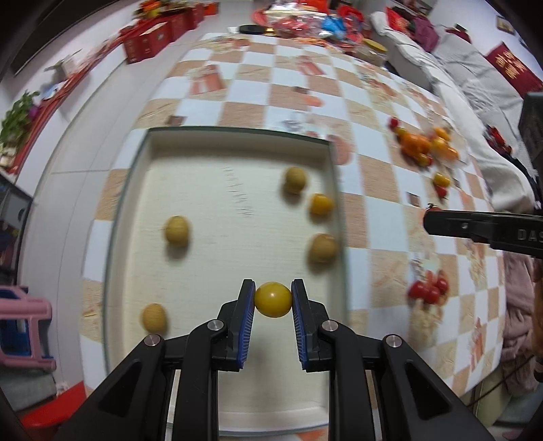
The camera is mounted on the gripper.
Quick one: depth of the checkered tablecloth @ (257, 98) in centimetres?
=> 26.5
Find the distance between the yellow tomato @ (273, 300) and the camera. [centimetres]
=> 10.3
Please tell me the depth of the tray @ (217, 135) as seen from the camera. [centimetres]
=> 20.2
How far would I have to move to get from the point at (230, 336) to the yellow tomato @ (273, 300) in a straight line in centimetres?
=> 3.5
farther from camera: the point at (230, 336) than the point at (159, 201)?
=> Nope.
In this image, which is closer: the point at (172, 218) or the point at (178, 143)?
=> point at (172, 218)
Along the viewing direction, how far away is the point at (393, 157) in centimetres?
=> 26.9
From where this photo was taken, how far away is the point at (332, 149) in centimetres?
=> 20.7
